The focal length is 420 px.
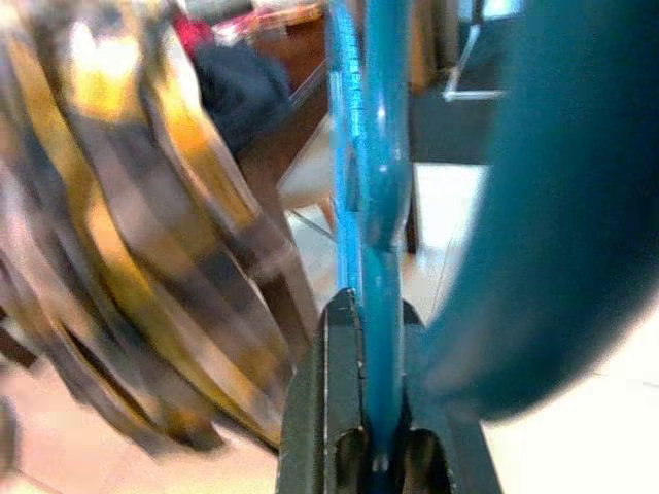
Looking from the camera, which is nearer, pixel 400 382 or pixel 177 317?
pixel 400 382

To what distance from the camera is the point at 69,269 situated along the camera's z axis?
0.289 metres

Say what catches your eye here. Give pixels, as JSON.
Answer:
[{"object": "blue wire", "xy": [373, 207]}]

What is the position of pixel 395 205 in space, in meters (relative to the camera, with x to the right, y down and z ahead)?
(0.010, -0.006, 0.064)

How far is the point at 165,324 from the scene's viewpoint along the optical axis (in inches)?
12.94

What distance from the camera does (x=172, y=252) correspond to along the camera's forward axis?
30.9 centimetres

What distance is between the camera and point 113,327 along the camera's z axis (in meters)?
0.320

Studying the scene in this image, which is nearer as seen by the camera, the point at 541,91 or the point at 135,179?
the point at 541,91

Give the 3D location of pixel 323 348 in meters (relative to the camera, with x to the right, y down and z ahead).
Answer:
(-0.001, 0.020, 0.078)

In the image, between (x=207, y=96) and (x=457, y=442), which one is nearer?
(x=457, y=442)

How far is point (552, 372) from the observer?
62 millimetres

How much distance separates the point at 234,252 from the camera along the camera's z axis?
0.342 m

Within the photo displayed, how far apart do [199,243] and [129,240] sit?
0.049 meters

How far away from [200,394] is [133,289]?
0.123 m

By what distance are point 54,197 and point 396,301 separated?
28.3cm

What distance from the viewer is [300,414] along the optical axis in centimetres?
7.0

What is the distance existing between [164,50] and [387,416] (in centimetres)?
31.2

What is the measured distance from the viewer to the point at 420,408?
0.069m
